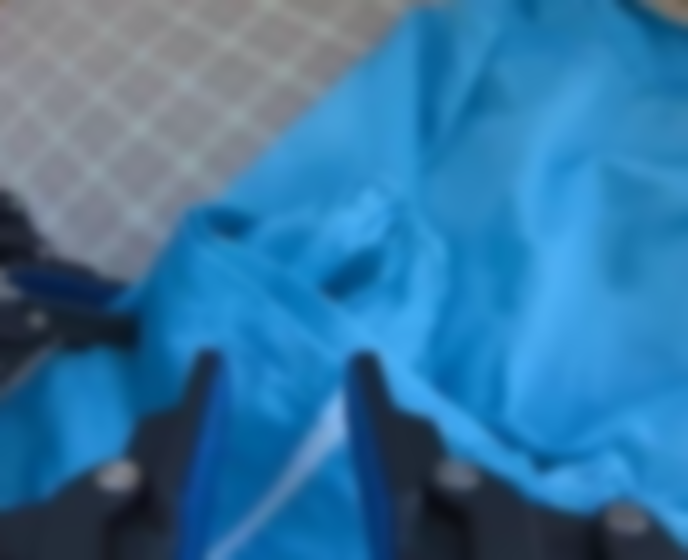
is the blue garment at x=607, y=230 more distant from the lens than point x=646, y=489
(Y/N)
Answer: Y
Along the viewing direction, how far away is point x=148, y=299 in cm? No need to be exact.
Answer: approximately 21cm
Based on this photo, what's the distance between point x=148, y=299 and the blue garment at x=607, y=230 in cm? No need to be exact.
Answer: approximately 20cm
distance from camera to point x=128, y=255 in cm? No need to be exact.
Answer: approximately 29cm
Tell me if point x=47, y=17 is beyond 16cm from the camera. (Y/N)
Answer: Y
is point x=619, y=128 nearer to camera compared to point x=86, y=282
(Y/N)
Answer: N
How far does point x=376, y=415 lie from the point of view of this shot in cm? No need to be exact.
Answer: approximately 10cm
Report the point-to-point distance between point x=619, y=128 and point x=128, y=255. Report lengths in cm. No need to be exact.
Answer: approximately 26cm
